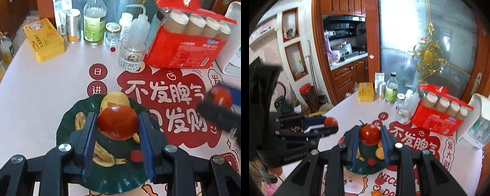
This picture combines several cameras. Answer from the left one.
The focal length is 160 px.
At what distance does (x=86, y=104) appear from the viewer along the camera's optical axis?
389mm

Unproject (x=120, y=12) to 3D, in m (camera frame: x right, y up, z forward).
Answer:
(0.001, 0.311, 0.531)

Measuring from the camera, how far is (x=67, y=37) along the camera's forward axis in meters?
0.539

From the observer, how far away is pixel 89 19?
439 mm

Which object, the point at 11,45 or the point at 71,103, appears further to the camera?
the point at 11,45

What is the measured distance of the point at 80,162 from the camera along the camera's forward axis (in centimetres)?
7.5

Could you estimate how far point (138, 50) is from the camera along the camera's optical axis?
44.4cm

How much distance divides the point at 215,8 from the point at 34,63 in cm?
72.0

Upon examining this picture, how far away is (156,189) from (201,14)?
18.98 inches

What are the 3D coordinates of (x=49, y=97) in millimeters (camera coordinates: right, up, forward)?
(-193, -1, 406)

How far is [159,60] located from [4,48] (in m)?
1.400

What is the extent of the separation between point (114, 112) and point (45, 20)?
0.564 meters

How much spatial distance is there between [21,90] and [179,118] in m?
0.455

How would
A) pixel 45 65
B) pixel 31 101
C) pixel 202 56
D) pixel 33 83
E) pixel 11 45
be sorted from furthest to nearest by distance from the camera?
1. pixel 11 45
2. pixel 202 56
3. pixel 45 65
4. pixel 33 83
5. pixel 31 101

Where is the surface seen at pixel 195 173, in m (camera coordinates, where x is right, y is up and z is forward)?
(0.037, -0.039, 0.068)

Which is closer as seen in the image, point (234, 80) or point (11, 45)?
point (234, 80)

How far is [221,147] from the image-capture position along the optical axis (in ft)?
1.311

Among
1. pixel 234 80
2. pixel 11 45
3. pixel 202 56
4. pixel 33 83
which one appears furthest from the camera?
pixel 11 45

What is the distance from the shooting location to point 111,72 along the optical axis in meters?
0.485

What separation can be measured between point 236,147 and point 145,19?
51.3cm

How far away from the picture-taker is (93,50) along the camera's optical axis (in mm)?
524

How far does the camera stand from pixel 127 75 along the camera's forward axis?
1.605 feet
